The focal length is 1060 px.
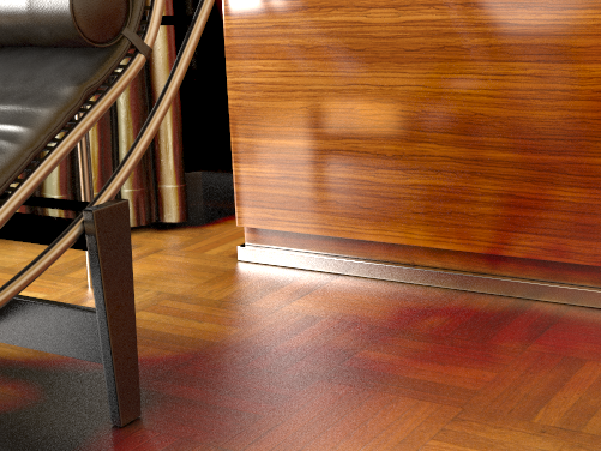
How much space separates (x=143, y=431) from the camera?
65.4 inches

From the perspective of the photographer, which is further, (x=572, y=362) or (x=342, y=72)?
(x=342, y=72)

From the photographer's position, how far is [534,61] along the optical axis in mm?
1961

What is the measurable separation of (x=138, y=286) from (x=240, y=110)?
439 millimetres

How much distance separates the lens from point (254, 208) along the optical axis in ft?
7.94

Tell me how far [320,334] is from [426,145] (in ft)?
1.43

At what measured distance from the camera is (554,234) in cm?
203

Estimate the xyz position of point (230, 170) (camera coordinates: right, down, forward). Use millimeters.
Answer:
(-195, -154, 3008)

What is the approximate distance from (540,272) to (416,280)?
10.6 inches

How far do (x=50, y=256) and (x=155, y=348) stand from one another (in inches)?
19.1

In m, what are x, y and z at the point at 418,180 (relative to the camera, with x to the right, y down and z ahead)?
(0.24, -0.09, 2.17)

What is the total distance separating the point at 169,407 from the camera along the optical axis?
174cm

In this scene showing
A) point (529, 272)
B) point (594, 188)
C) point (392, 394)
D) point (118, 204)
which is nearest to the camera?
point (118, 204)

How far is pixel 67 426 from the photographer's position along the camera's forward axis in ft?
5.57

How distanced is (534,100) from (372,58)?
1.18 feet

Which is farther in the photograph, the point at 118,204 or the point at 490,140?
the point at 490,140

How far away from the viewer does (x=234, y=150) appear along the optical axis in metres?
2.42

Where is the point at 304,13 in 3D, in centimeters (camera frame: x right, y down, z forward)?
(1, -45, 222)

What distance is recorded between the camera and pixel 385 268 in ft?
7.46

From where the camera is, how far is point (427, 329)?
6.53ft

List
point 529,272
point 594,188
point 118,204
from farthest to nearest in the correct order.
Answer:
point 529,272, point 594,188, point 118,204

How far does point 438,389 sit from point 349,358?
205 mm

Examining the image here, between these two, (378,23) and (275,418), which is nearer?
(275,418)
